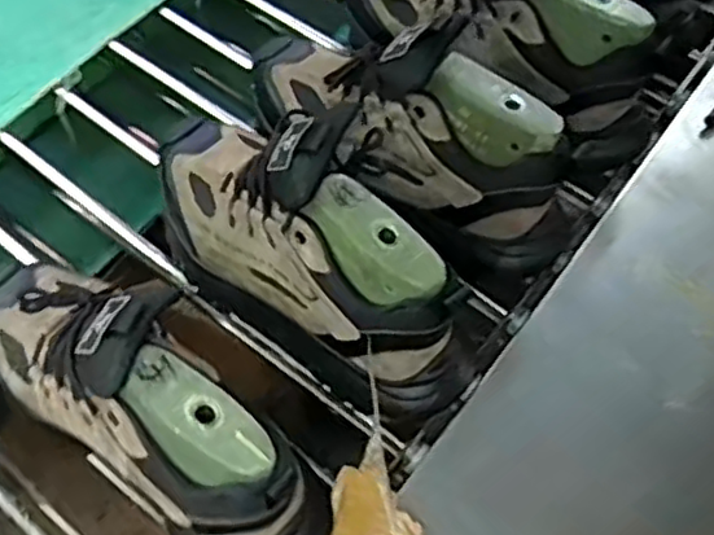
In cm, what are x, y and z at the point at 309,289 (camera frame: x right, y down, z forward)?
(-3.4, 1.5, 56.6)

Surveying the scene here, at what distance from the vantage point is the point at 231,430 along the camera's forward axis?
1.478ft

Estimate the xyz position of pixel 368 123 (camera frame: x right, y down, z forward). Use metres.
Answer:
(0.008, -0.113, 0.644)

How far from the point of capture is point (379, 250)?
51.9 centimetres

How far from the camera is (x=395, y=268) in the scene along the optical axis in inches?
20.33

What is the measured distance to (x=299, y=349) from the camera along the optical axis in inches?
24.34

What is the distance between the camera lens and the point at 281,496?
17.86 inches

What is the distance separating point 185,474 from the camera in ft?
1.552

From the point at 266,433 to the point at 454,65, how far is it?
30.9cm

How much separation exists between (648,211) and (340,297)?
279mm

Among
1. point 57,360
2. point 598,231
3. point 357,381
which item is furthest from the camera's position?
point 598,231

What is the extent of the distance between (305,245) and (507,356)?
0.175m

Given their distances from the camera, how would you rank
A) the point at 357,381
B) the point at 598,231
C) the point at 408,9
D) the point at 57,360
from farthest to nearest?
the point at 408,9 > the point at 598,231 > the point at 357,381 > the point at 57,360

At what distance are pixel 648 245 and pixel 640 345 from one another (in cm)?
8.4

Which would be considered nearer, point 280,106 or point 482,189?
point 482,189

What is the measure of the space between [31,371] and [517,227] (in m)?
0.358

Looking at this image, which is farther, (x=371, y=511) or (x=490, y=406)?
(x=490, y=406)

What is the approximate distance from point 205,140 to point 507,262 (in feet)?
0.842

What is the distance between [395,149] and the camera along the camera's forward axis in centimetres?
63.5

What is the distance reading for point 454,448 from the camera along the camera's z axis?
57.9 centimetres

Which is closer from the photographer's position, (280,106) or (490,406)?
(490,406)

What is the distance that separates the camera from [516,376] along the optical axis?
1.999ft

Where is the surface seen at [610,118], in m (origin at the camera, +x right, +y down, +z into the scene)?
(0.206, -0.123, 0.695)
